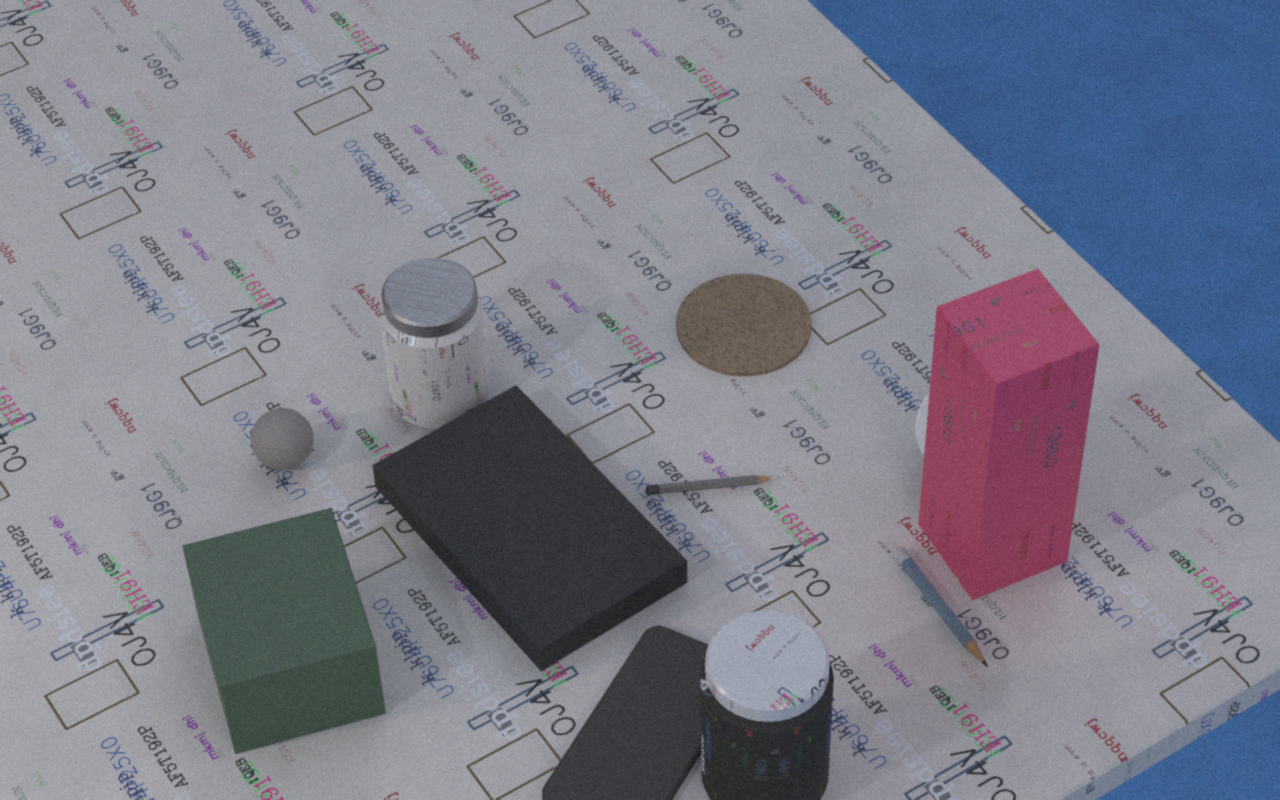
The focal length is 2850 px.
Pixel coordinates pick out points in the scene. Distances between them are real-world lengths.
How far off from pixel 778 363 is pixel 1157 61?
145.8 cm

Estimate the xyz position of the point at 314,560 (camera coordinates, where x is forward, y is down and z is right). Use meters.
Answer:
(1.811, 0.102, -0.207)

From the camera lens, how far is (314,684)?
1.77 metres

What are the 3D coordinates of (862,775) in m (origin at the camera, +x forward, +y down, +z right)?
(1.783, 0.235, 0.139)

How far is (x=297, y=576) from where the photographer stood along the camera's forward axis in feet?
5.91

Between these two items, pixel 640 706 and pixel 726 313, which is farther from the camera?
pixel 726 313

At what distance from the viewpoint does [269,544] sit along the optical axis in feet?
5.97

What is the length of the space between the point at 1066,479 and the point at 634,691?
307mm

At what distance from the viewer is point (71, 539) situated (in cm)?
192.1

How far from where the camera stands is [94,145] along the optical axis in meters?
2.18

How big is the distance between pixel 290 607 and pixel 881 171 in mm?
615

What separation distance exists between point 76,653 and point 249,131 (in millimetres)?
499

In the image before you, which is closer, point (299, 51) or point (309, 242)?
point (309, 242)

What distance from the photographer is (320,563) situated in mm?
1809

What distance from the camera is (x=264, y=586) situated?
1.80 meters

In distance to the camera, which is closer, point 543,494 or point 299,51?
point 543,494

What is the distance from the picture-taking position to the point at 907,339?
2.03 metres
